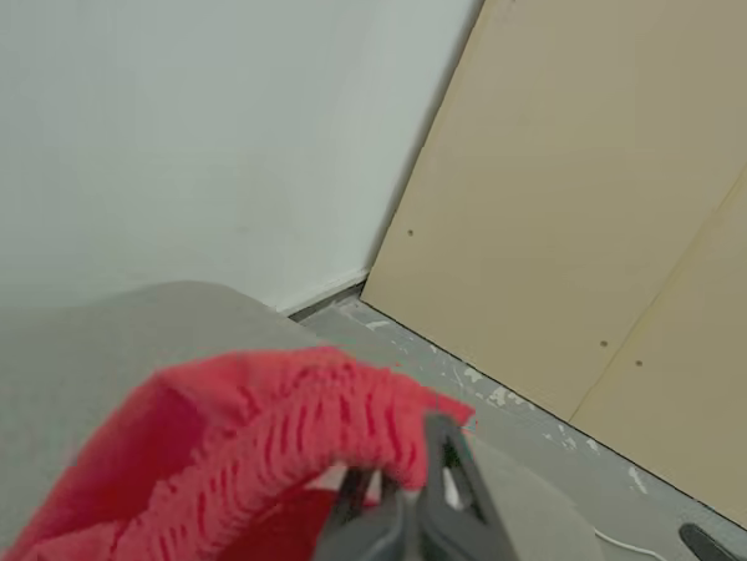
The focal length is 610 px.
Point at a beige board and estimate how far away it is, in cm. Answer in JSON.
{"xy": [664, 9], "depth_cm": 104.2}
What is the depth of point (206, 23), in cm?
63.6
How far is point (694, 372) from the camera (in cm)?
116.2
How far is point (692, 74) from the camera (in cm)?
104.4
